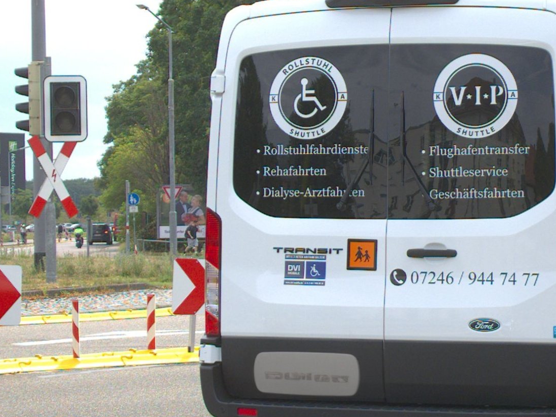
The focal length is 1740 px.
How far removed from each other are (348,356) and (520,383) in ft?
2.65

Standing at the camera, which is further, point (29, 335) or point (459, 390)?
point (29, 335)

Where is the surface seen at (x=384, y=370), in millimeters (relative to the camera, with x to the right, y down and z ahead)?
(487, 736, 7942)

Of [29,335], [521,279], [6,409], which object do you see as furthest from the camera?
[29,335]

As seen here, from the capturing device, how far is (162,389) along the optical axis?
13.2m

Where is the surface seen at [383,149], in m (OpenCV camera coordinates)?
(0.49, -0.27, 8.09)

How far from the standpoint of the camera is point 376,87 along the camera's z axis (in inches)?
322

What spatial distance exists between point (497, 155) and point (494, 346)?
87 cm

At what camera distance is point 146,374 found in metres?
14.8

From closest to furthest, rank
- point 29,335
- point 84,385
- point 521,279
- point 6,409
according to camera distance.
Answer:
point 521,279, point 6,409, point 84,385, point 29,335

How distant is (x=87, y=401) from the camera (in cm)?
1253

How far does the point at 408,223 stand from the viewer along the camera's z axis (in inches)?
316

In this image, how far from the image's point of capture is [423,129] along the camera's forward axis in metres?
7.97

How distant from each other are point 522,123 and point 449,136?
34 centimetres

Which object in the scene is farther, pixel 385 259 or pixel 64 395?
pixel 64 395

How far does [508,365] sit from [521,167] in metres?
0.90

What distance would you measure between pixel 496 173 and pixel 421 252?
498 millimetres

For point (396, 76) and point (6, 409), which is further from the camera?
point (6, 409)

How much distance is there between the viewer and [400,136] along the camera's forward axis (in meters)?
8.08

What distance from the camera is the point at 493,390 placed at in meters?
7.89

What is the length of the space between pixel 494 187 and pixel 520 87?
466 mm

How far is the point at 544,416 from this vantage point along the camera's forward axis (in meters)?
7.89

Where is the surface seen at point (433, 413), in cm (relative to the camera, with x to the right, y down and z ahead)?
(71, 93, 796)
